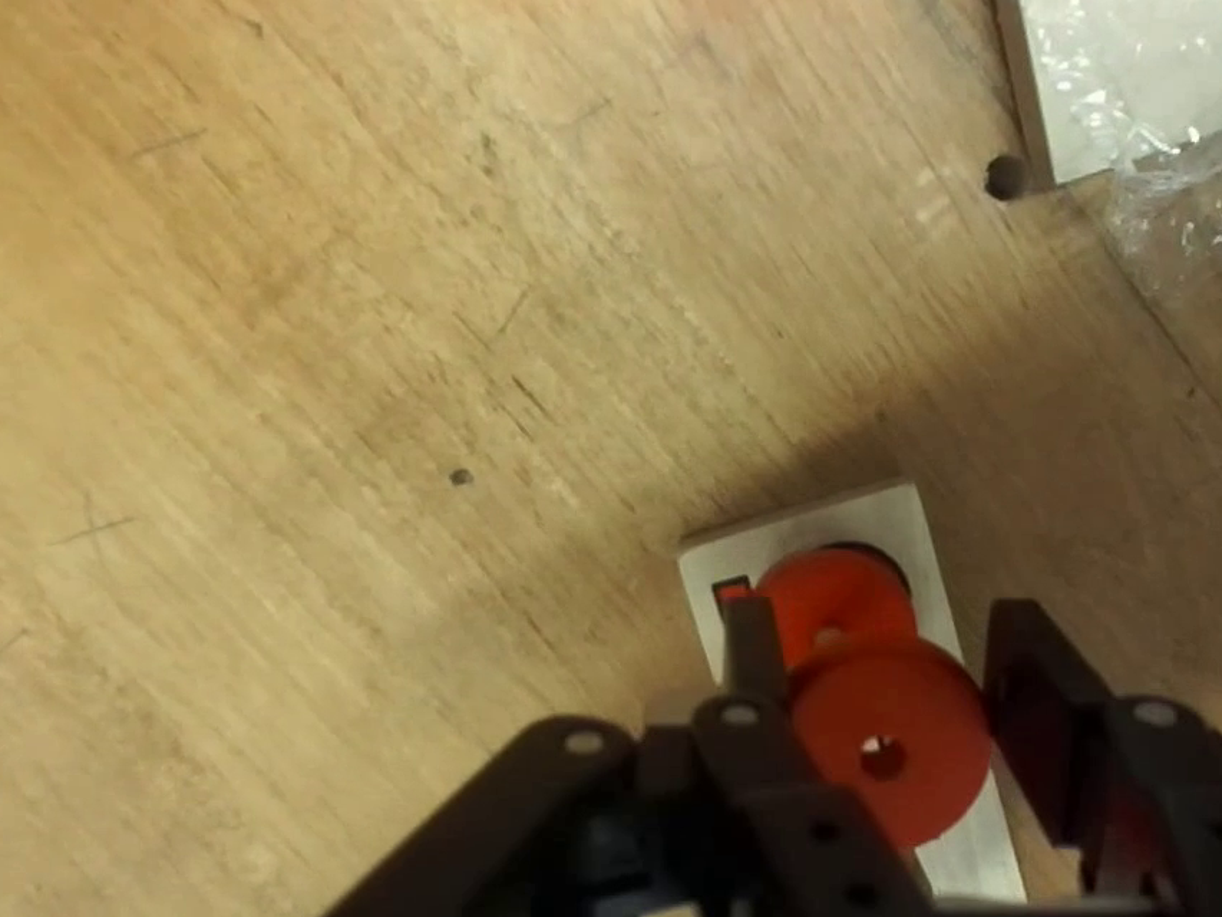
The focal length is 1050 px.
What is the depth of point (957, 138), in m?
0.219
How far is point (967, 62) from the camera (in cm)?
21.6
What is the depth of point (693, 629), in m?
0.240
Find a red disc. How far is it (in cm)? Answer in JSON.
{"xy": [885, 693], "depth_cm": 15.8}
